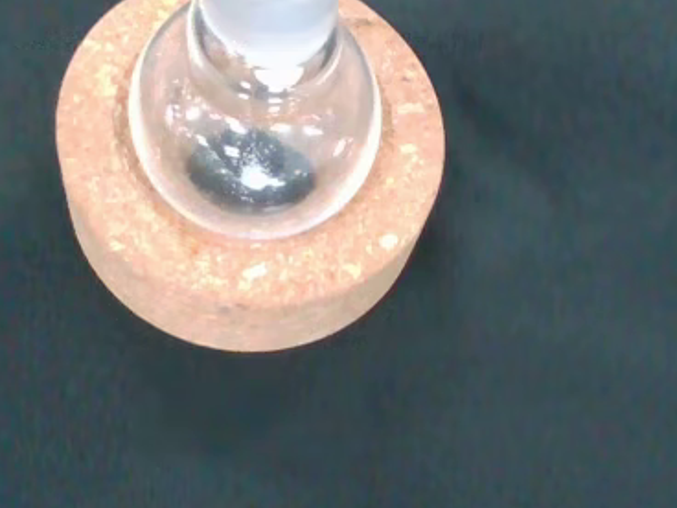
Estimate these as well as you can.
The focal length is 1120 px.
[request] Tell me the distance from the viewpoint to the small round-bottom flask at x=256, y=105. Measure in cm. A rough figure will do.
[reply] It's 21cm away.
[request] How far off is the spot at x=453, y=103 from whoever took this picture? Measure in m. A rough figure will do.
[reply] Around 0.27m.
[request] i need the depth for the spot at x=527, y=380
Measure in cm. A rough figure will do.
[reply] The spot at x=527, y=380 sits about 25cm away.
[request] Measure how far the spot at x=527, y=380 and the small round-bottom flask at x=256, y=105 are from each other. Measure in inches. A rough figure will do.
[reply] 3in or so.
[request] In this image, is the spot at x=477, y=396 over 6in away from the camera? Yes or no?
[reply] Yes.
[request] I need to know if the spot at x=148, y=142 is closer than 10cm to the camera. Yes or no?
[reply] No.
